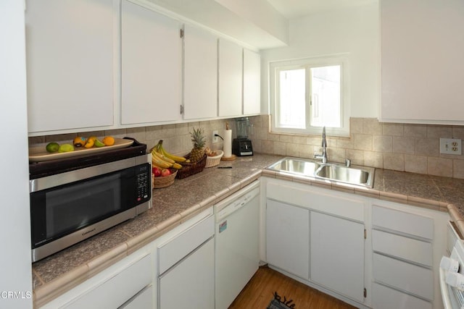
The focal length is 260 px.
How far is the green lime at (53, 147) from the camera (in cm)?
104.7
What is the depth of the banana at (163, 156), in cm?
186.1
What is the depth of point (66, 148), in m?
1.068
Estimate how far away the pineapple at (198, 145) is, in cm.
213.7
